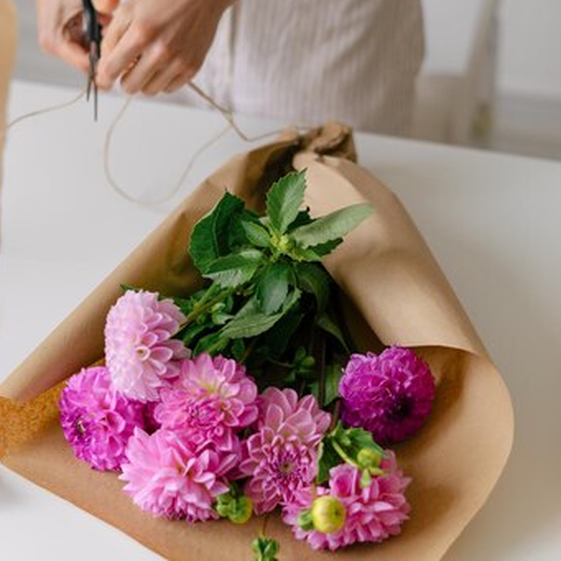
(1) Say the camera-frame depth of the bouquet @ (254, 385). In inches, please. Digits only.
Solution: 57.1
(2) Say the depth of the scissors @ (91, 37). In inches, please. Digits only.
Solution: 67.7
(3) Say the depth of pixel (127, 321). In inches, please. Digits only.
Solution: 57.2
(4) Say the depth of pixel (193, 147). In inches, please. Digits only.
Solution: 72.2
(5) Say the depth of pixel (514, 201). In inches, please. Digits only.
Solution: 70.0
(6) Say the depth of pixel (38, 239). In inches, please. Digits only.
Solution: 67.5
